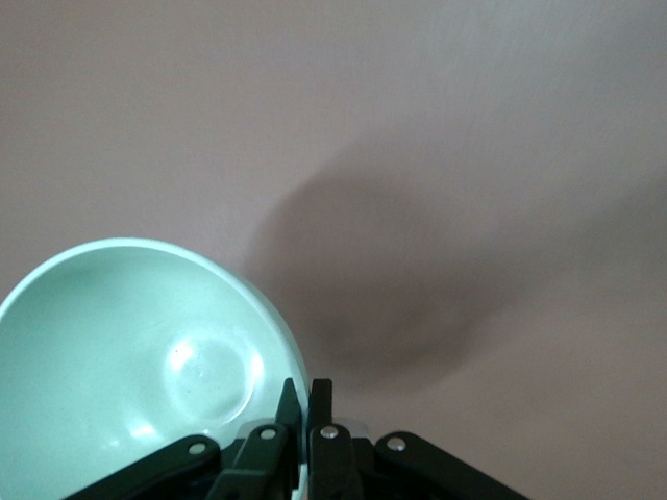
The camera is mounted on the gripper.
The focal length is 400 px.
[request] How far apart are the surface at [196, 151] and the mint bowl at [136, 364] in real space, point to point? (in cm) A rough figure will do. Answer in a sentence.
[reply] From the surface at [196, 151] to the mint bowl at [136, 364] it is 13 centimetres.
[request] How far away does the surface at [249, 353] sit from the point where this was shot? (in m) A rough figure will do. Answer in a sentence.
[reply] The surface at [249, 353] has a depth from the camera of 0.18 metres.
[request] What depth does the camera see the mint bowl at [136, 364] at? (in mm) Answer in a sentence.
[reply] In camera coordinates, the mint bowl at [136, 364] has a depth of 177 millimetres.
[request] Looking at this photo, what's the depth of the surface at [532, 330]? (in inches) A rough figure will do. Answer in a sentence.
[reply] The surface at [532, 330] has a depth from the camera of 9 inches.
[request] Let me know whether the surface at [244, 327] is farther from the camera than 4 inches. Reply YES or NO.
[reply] YES
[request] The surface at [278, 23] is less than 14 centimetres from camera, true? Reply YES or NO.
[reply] NO
